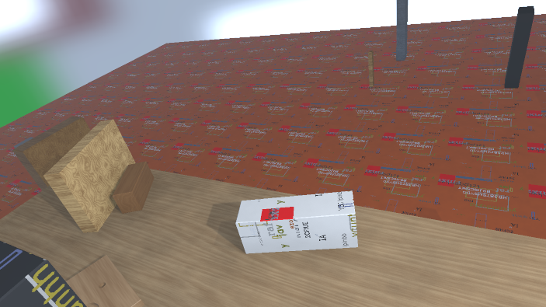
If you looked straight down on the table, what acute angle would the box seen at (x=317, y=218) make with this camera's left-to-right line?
5°
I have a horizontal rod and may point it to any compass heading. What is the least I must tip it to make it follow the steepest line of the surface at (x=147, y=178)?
90°
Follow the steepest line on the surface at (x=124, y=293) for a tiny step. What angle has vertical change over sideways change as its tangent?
0°
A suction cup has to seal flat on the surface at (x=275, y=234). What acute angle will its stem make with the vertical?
90°
